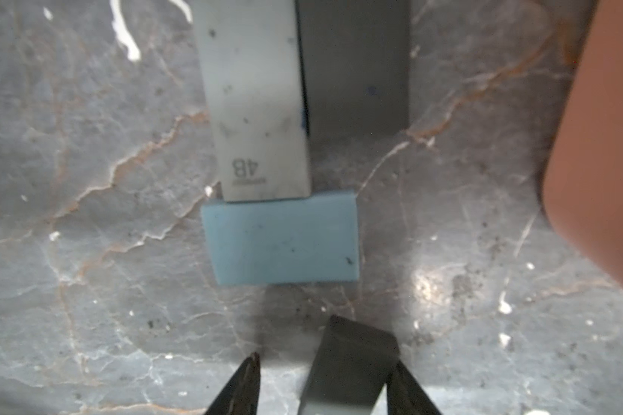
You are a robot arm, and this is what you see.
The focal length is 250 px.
Question: To grasp the light blue eraser @ x=274, y=241, what opening width is needed?
Answer: 2.4 centimetres

Question: Say the depth of the dark grey eraser @ x=357, y=356.
Answer: 8.6 centimetres

